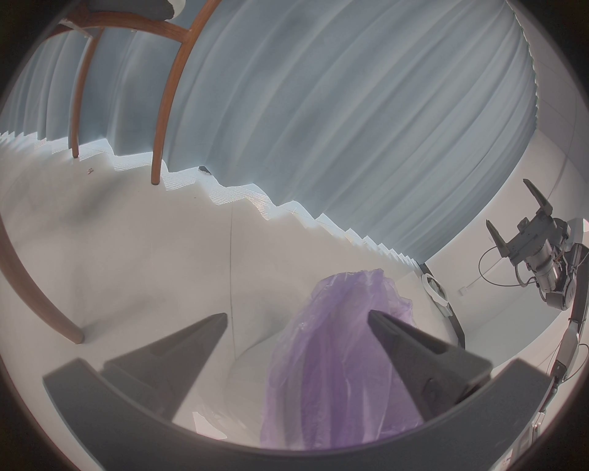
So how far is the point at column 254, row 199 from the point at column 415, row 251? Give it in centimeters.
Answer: 162.7 cm
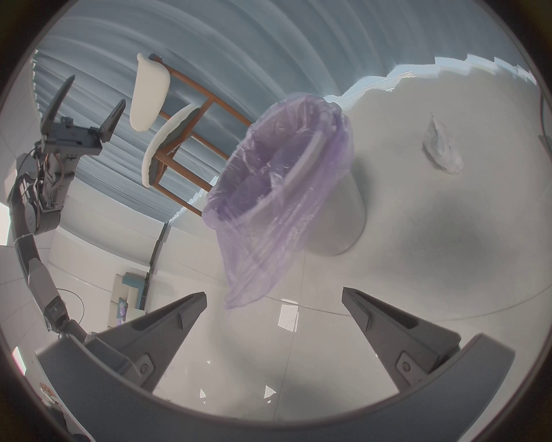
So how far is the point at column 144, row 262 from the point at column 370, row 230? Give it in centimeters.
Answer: 432.3 cm
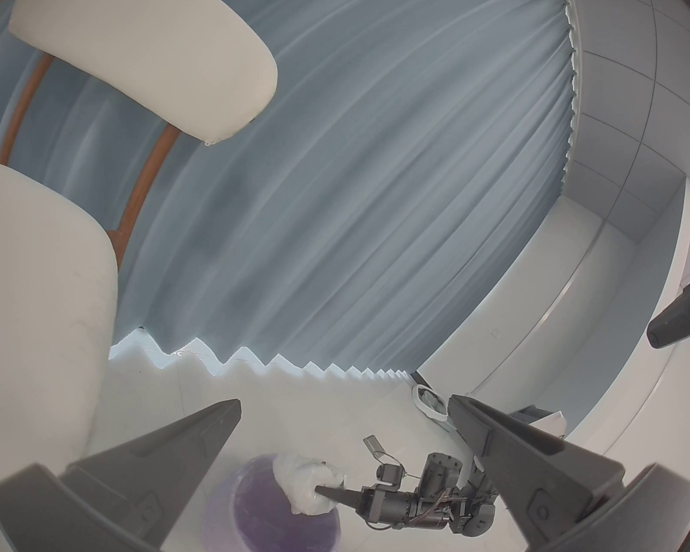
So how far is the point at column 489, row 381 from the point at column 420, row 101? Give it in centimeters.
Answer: 237.5 cm
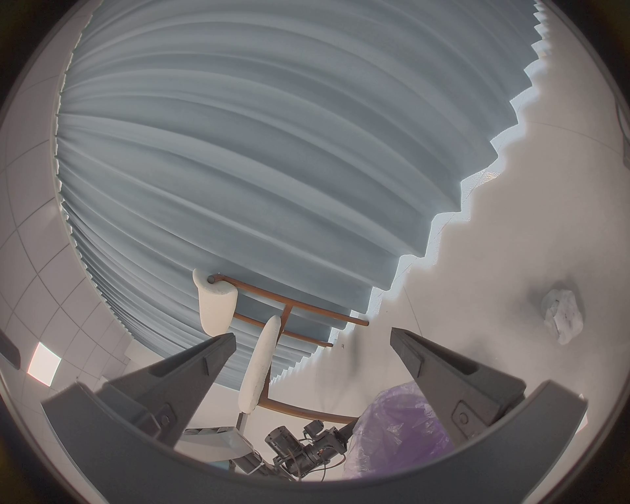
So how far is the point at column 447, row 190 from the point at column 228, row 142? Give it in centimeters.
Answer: 68.5 cm
